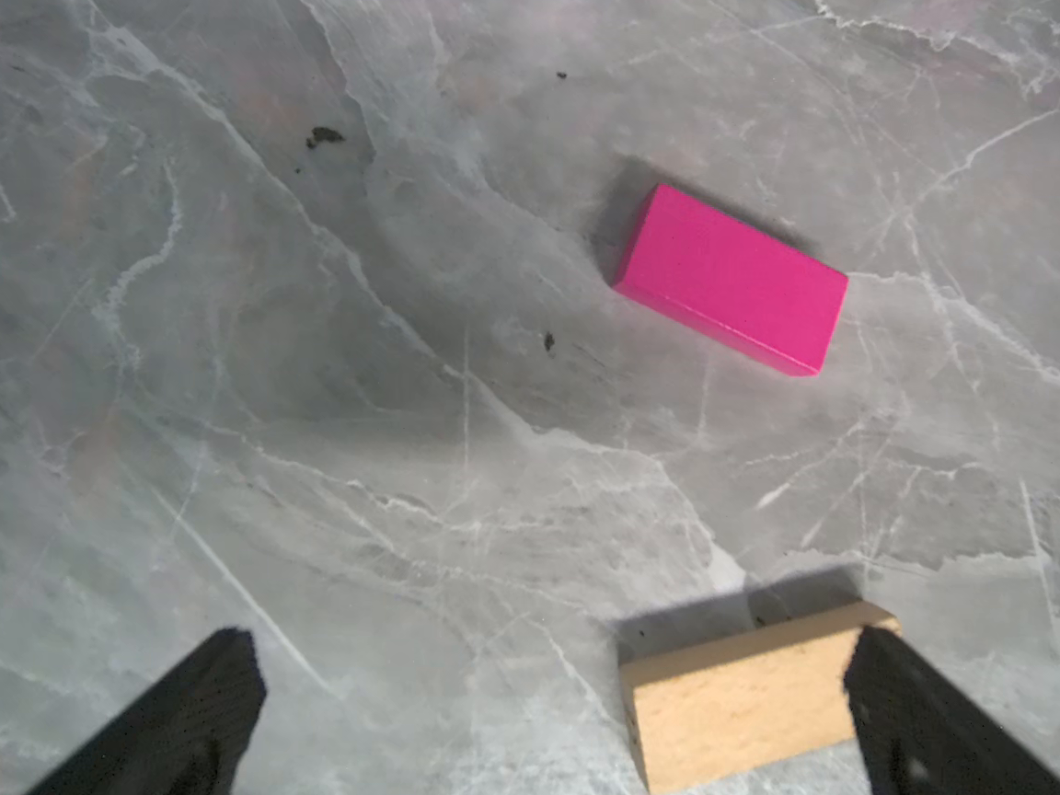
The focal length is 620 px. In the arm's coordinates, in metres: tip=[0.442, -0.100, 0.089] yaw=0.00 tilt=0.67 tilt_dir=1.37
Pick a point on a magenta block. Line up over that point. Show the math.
Magenta block: at (706, 270)
Spot straight below the gripper: (529, 564)
Gap right in the picture ≈ 0.046 m
Gap up in the picture ≈ 0.073 m
Picture right, in the arm's axes = (cos(yaw), sin(yaw)) = (cos(0.00), sin(0.00)) = (1.000, 0.000)
Picture up, in the arm's axes = (-sin(yaw), cos(yaw)) = (0.000, 1.000)
Move = gap right × picture right + gap up × picture up = 0.046 × (1.000, 0.000) + 0.073 × (0.000, 1.000) = (0.046, 0.073) m
New position = tip + move = (0.442, -0.100) + (0.046, 0.073) = (0.488, -0.027) m
Length of the move = √(0.046² + 0.073²) = 0.086 m
Lined up already (within 0.02 m)? 0.086 ≥ 0.02, so no
